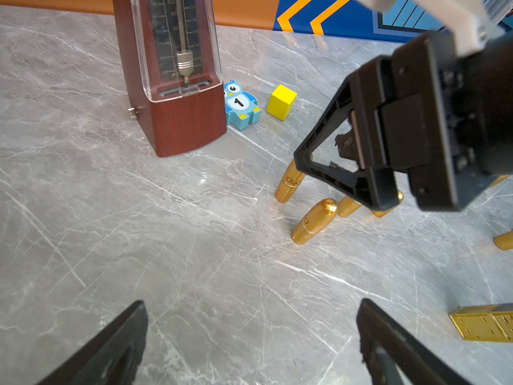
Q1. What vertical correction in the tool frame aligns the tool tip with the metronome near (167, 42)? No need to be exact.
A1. 109 mm up

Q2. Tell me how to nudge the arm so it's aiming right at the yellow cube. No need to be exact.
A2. 40 mm to the right, 59 mm up

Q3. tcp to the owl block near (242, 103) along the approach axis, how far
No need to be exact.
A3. 246 mm

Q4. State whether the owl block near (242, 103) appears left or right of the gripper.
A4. Left

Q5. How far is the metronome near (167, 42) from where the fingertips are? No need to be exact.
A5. 199 mm

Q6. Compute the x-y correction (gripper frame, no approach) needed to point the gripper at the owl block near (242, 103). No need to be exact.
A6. 15 mm to the left, 52 mm up

